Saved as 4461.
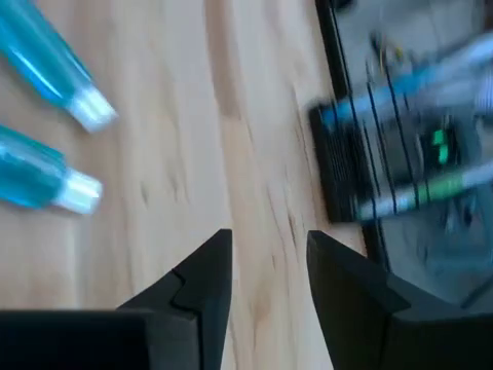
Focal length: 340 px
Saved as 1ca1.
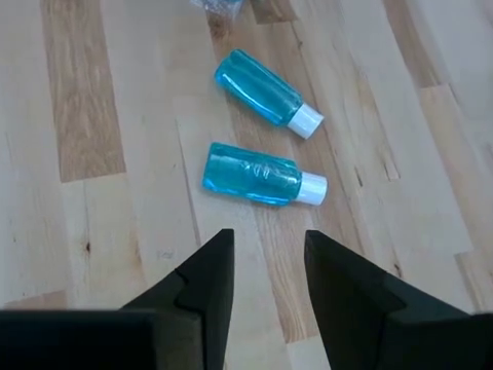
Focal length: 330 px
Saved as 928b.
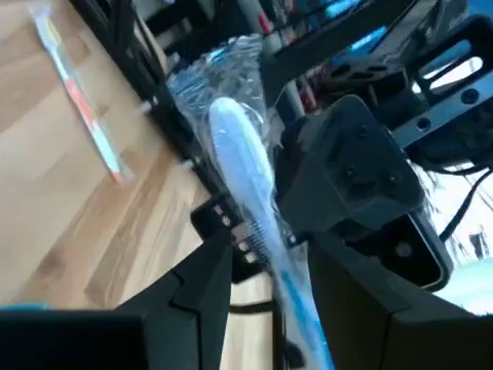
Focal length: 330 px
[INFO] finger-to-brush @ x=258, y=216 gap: 1.3 cm.
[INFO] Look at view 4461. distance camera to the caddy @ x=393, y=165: 39.6 cm.
